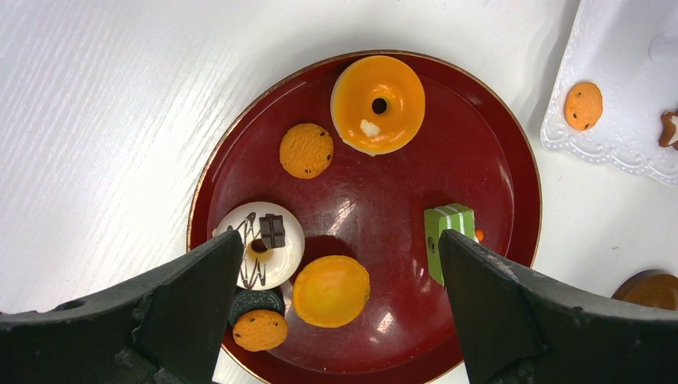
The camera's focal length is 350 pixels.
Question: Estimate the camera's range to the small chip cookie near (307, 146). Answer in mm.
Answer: 263 millimeters

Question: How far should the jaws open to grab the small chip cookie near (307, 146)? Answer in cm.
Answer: 4.0 centimeters

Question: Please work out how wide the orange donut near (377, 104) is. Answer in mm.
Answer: 69 millimeters

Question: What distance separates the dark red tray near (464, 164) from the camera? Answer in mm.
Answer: 308 millimeters

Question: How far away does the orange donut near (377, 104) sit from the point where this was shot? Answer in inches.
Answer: 9.8 inches

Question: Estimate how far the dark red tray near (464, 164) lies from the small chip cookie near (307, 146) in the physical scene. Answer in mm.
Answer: 143 millimeters

